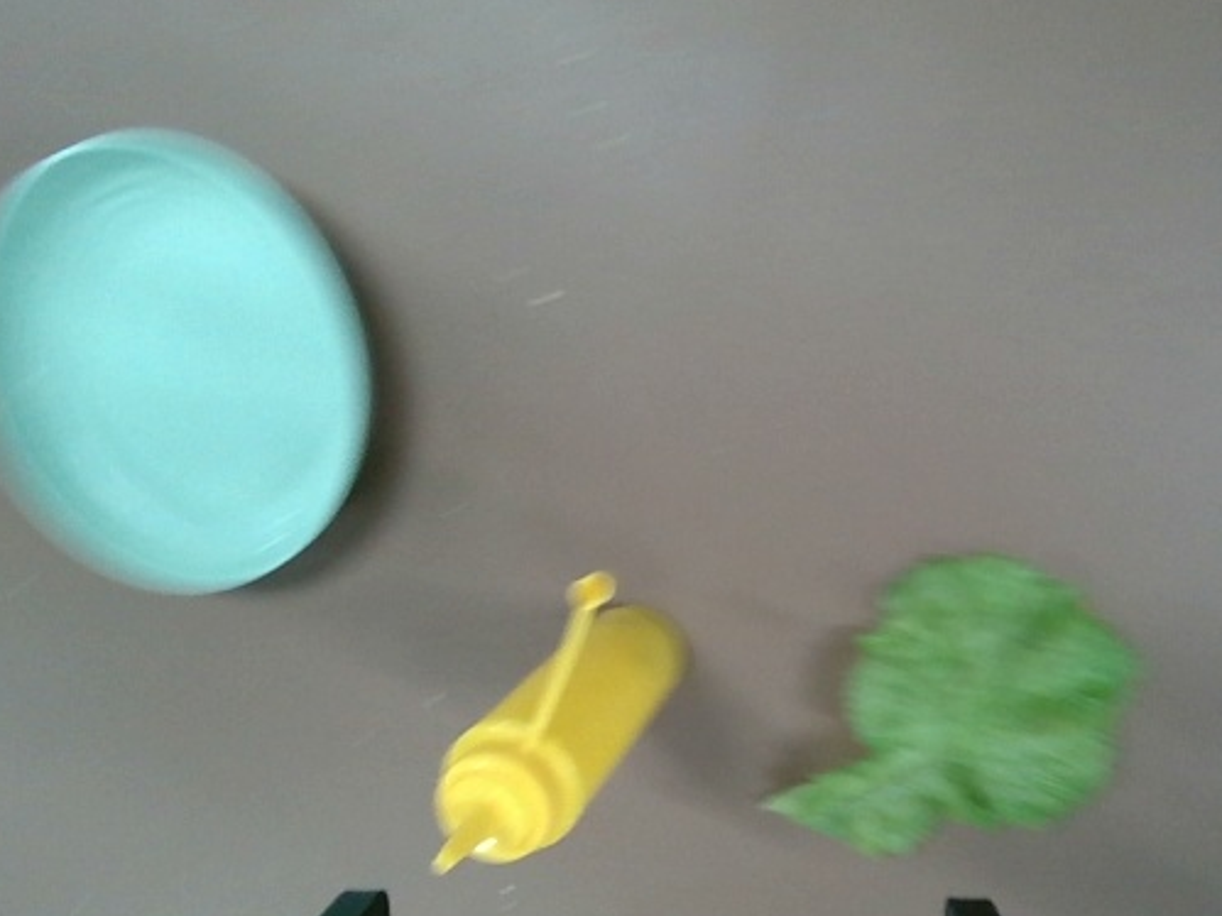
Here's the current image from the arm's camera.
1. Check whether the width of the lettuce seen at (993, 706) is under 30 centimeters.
Yes
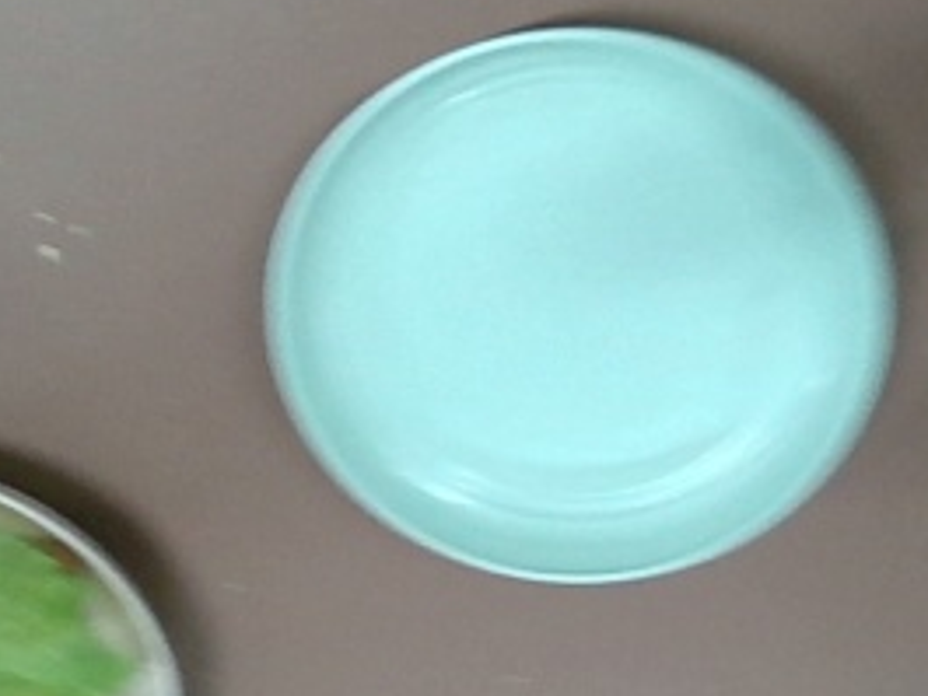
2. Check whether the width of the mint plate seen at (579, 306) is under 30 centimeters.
Yes
